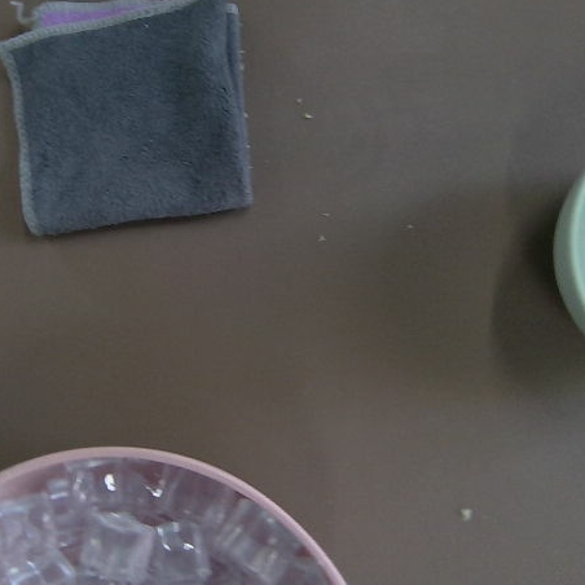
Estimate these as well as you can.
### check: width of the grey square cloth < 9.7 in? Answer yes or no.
Yes.

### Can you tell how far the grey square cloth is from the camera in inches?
13.0 in.

